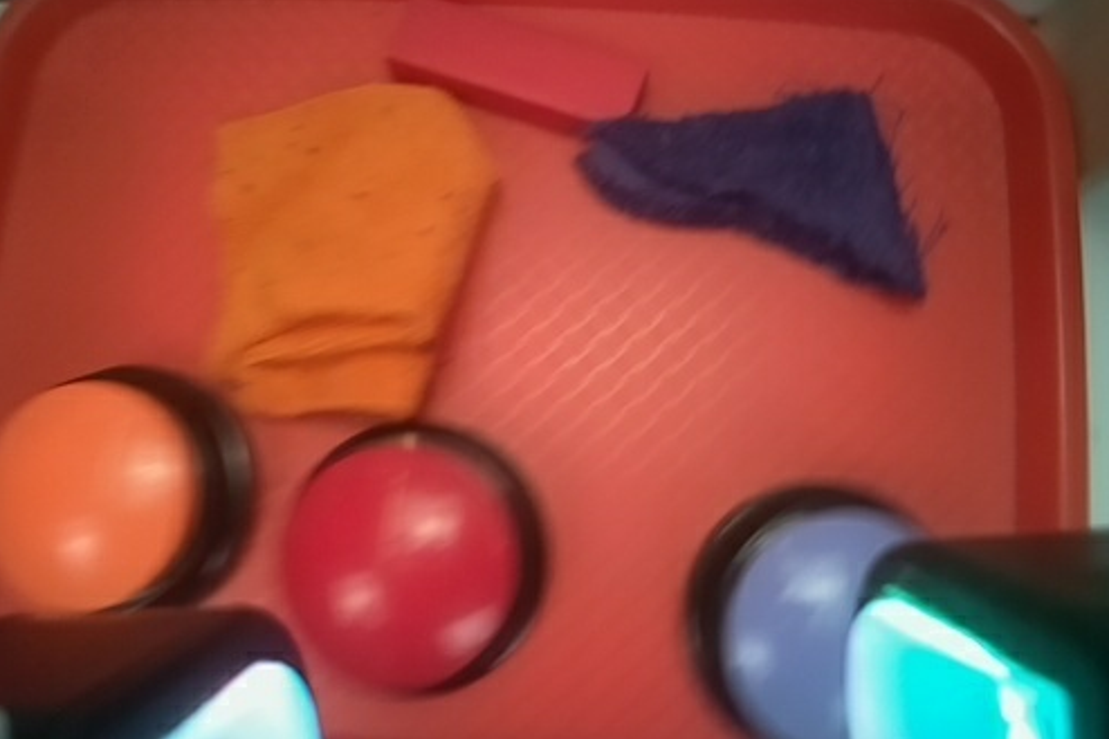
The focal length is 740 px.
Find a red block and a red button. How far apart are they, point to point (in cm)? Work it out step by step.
Red block: at (492, 61), depth ≈ 25.7 cm
Red button: at (411, 537), depth ≈ 22.1 cm
Offset across the image ≈ 16.1 cm
Depth offset = 25.7 - 22.1 = 3.6 cm
Straight-line distance = √(offset across the image² + depth offset²) = √(16.1² + 3.6²) = 16.5 cm
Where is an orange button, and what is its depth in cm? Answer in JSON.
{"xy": [93, 470], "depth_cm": 22.3}
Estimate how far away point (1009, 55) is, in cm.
25.9
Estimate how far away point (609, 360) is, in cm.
25.4
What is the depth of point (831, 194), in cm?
24.6
